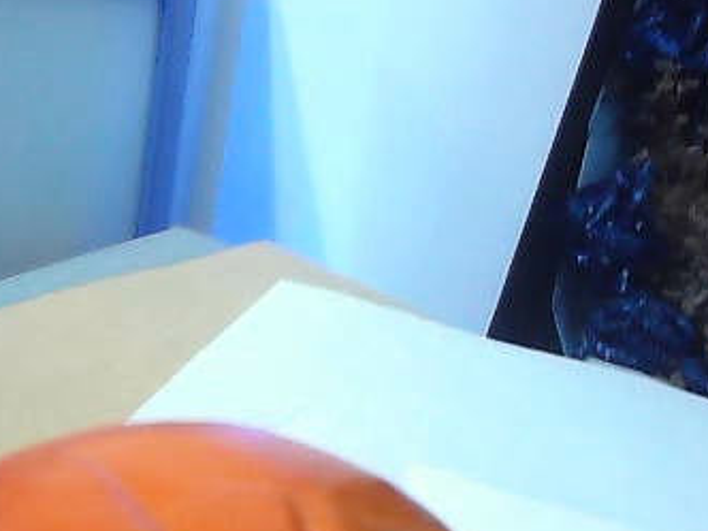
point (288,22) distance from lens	699 mm
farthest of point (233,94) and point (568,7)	point (233,94)
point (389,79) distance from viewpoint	675 mm
